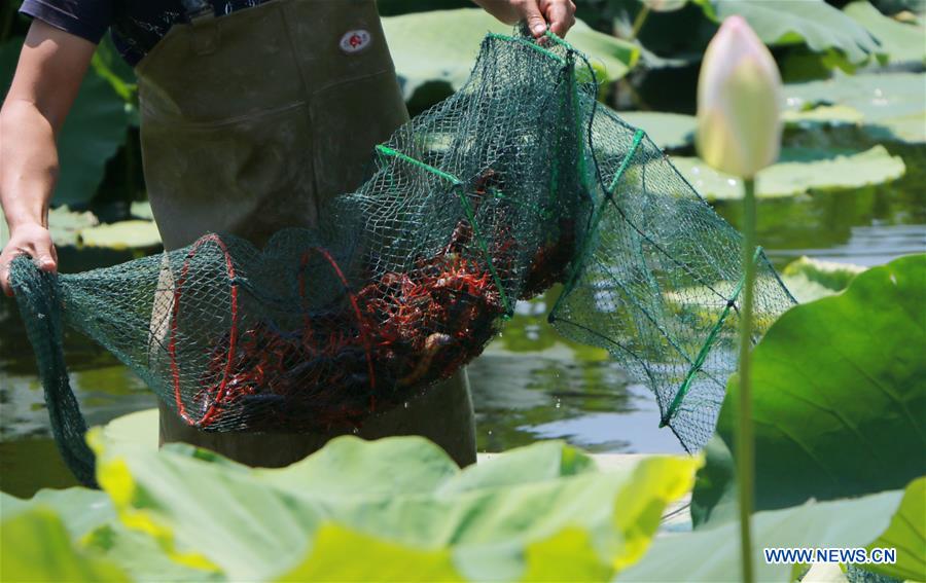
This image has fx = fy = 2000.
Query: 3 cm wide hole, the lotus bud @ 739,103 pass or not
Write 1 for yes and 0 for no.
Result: 0
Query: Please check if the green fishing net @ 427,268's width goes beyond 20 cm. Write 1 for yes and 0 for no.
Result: 1
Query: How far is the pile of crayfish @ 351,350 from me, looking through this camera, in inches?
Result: I'd say 106.8 in.
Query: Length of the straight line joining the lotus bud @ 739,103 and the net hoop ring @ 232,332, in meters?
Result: My estimate is 1.203 m.
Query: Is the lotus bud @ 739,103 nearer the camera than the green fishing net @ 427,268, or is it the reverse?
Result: Should be the lotus bud.
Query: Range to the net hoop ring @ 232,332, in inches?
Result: About 106.6 in.
